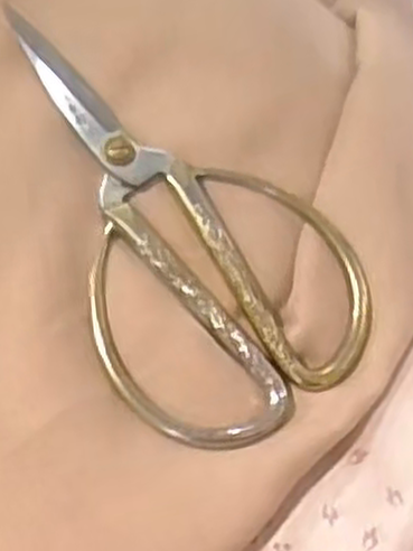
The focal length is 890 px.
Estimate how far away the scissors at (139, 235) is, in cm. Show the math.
Edge pixels: (8, 7), (347, 377)
Real size across the line of sight ~ 16.2 cm
Size in the image = sqrt((347 - 8)**2 + (377 - 7)**2) = 502 px
Distance from the camera = focal length * real size / size in the image = 890 * 16.2 / 502 = 28.7 cm
